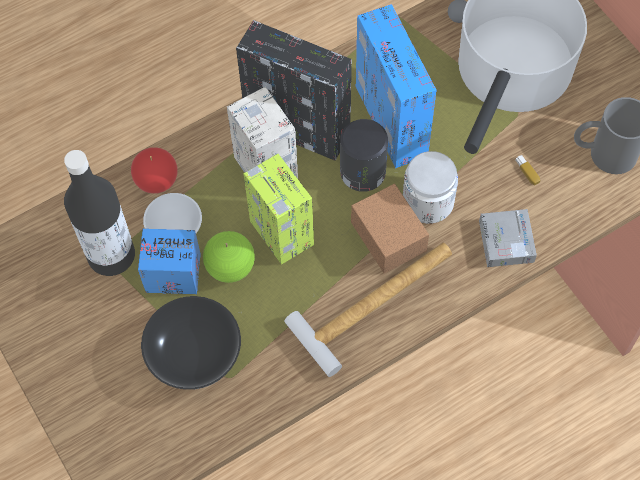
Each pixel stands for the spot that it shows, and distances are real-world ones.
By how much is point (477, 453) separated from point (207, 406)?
1.047 m

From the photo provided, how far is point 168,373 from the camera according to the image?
1.887m

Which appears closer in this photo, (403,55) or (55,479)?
(403,55)

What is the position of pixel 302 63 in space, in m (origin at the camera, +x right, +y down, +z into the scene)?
(-0.026, -0.263, 1.881)

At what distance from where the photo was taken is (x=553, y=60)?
2.133 m

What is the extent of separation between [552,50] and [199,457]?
907mm

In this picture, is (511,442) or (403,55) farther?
(511,442)

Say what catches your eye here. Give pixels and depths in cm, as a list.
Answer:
- box [169,261]: 188.7 cm
- plug [528,170]: 203.4 cm

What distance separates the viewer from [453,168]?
1936mm

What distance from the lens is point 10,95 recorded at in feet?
10.455

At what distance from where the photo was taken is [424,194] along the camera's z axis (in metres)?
1.923

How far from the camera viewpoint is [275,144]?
1910 mm

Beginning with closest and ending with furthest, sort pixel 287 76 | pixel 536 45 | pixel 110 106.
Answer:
pixel 287 76, pixel 536 45, pixel 110 106

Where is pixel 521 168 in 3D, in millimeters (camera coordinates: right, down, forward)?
(326, -116, 2039)

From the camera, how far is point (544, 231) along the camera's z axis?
78.66 inches

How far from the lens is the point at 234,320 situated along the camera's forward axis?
6.206 feet

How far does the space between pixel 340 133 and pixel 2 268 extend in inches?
22.59

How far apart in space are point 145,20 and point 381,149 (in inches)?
59.58
